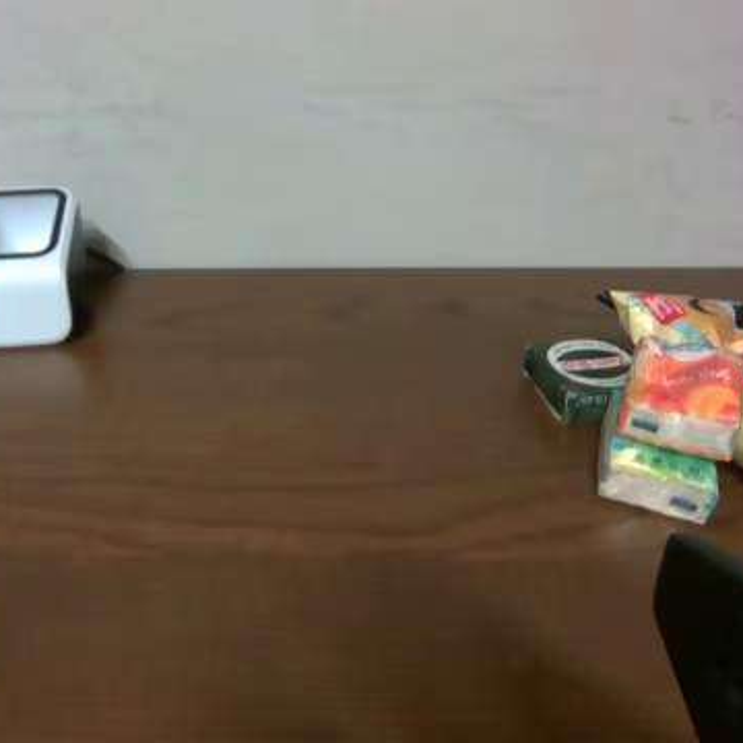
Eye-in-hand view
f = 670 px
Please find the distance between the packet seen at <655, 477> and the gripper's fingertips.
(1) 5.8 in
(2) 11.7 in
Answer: 2
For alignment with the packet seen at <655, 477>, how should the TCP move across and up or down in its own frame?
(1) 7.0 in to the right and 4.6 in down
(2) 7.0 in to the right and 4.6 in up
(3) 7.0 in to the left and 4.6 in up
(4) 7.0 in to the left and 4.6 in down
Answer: 1
